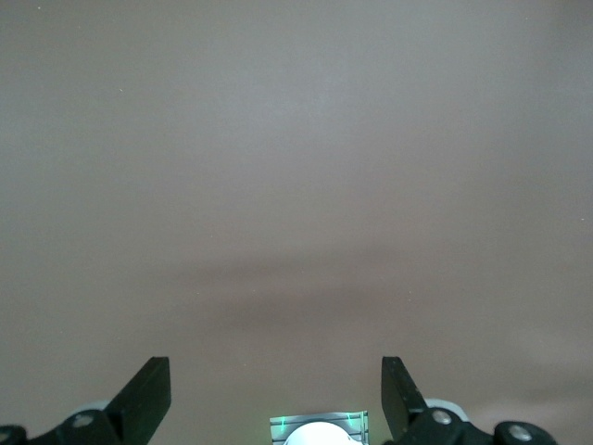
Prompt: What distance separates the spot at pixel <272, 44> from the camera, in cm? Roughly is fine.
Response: Approx. 59 centimeters.

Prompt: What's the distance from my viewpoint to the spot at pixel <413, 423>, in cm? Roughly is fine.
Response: Approx. 11 centimeters.

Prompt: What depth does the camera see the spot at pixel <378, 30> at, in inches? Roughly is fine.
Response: Approx. 23 inches.

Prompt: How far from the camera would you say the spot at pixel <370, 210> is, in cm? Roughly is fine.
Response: Approx. 64 centimeters.

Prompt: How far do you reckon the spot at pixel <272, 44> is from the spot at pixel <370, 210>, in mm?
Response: Approx. 325 millimeters.

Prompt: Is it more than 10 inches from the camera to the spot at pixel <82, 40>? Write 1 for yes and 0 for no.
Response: 1

